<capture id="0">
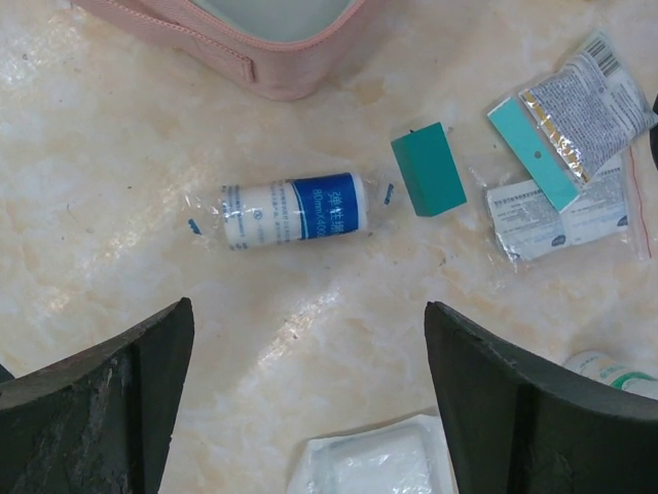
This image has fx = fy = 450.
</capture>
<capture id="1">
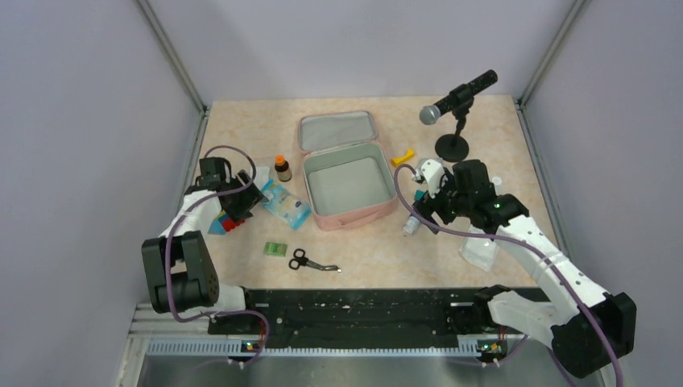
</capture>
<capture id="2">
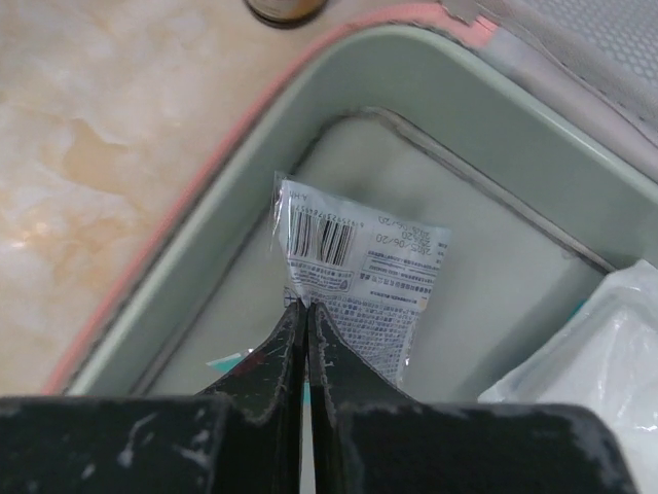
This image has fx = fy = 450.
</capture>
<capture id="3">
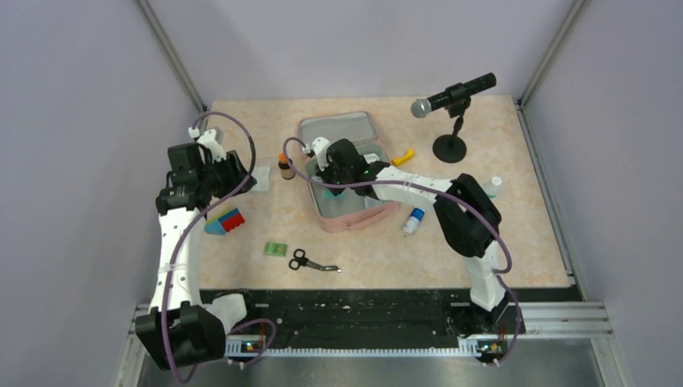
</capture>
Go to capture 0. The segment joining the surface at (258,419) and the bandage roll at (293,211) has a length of 5.5 inches.
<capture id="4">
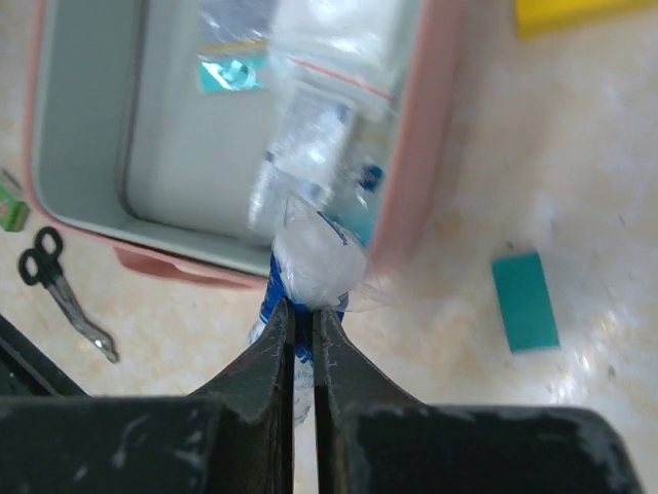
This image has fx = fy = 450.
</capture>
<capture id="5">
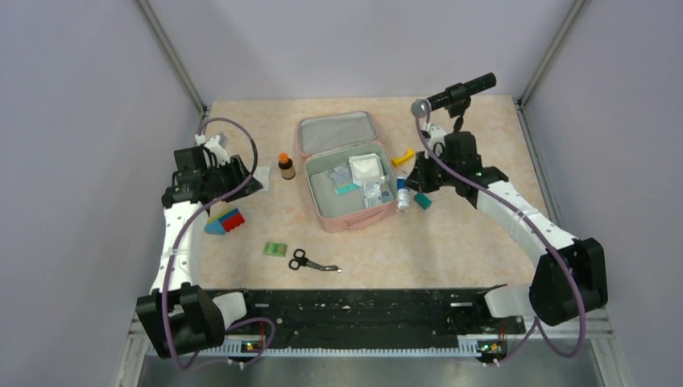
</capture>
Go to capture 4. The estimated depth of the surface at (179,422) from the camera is 1.3 inches.
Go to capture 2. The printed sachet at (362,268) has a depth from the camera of 6.0 inches.
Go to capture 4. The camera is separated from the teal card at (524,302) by 9.2 inches.
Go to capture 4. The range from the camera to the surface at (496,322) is 10.3 inches.
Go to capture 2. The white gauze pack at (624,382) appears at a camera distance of 7.0 inches.
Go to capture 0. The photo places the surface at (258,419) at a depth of 11.2 inches.
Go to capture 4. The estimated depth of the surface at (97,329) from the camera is 15.0 inches.
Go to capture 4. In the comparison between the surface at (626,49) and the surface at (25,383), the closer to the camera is the surface at (626,49).
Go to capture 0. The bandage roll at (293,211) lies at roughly 9.7 inches from the camera.
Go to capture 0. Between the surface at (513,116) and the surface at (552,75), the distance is 1.7 inches.
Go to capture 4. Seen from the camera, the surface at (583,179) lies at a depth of 9.6 inches.
